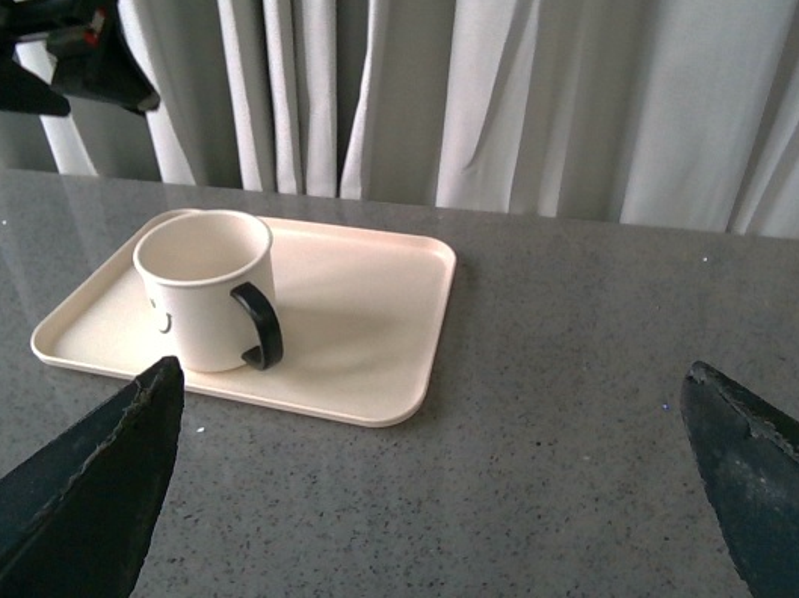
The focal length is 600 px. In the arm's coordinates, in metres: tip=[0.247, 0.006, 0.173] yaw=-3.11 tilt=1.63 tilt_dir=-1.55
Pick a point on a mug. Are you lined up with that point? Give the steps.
Mug: pixel (204, 265)
Where the gripper would land, going straight down: below the image
Error right in the image ≈ -0.148 m
Error up in the image ≈ 0.322 m
Image right, in the arm's axes = (cos(yaw), sin(yaw)) = (cos(-3.11), sin(-3.11)) = (-1.000, -0.032)
Image up, in the arm's axes = (-sin(yaw), cos(yaw)) = (0.032, -1.000)
Move = error right · image right + error up · image up = -0.148 · (-1.000, -0.032) + 0.322 · (0.032, -1.000) = (0.158, -0.317) m
Target = tip + move = (0.247, 0.006) + (0.158, -0.317) = (0.405, -0.311) m
Distance to move = √(0.158² + (-0.317)²) = 0.354 m
Lined up (within 0.02 m)? 0.354 ≥ 0.02, so no
